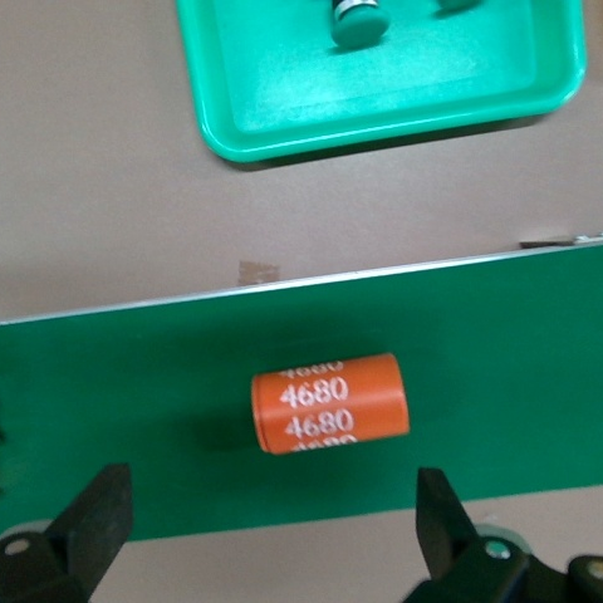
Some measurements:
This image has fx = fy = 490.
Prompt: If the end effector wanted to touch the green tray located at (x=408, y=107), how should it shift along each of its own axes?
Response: 8.0 cm right, 17.4 cm up and 19.1 cm forward.

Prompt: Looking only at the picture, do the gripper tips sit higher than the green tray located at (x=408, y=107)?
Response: No.

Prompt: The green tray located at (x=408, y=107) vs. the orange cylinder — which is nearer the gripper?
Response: The orange cylinder.

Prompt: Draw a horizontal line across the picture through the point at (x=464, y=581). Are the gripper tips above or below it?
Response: Above.

